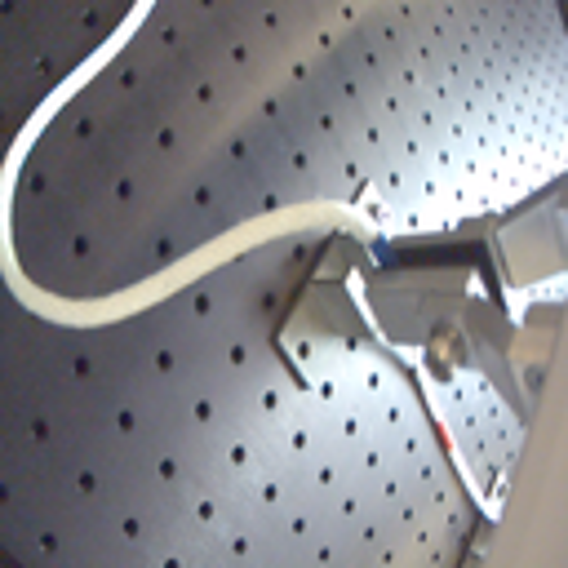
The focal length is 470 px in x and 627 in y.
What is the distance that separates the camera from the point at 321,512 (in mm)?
232

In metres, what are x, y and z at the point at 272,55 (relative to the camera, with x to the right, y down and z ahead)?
(-0.007, -0.083, 0.212)

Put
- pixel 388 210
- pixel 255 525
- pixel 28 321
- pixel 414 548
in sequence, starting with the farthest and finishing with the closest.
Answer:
pixel 414 548 → pixel 388 210 → pixel 255 525 → pixel 28 321

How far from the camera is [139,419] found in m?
0.176

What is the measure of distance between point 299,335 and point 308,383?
0.061 ft

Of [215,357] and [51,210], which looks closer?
[51,210]

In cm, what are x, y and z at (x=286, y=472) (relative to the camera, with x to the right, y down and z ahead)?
(-0.1, 6.7, 21.8)

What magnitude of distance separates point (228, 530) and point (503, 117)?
310 millimetres

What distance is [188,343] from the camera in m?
0.189

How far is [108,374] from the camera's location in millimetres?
169

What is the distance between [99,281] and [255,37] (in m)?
0.110

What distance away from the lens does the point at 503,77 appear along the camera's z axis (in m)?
0.345

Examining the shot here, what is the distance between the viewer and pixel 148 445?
7.03 inches

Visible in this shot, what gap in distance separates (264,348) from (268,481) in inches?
1.89

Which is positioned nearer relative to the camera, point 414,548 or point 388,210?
point 388,210

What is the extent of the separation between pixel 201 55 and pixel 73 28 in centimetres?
5.7

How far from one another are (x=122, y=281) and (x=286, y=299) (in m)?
0.078

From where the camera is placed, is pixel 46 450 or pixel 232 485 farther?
pixel 232 485

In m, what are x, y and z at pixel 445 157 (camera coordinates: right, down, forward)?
(0.105, -0.065, 0.294)

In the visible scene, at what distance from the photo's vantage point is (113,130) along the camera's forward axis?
0.169 meters

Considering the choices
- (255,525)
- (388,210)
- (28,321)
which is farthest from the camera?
(388,210)

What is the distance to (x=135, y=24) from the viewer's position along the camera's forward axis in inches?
6.55

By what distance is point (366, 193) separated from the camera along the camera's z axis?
0.796 feet
